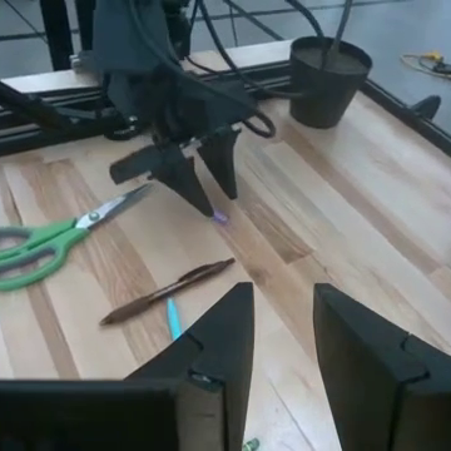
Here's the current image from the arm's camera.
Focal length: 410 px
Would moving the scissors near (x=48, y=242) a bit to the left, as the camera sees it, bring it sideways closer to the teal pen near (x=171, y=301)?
no
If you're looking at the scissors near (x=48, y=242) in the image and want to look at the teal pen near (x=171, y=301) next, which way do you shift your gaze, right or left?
right
